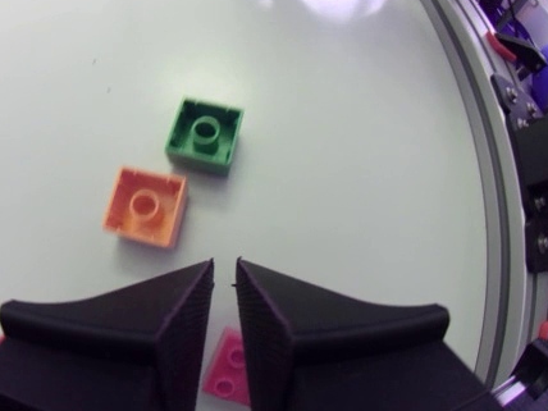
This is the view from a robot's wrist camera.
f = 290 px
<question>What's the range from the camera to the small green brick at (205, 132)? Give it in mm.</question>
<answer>136</answer>
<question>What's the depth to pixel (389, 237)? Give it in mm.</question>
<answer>162</answer>
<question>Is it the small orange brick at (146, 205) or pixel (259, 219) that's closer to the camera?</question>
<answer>small orange brick at (146, 205)</answer>
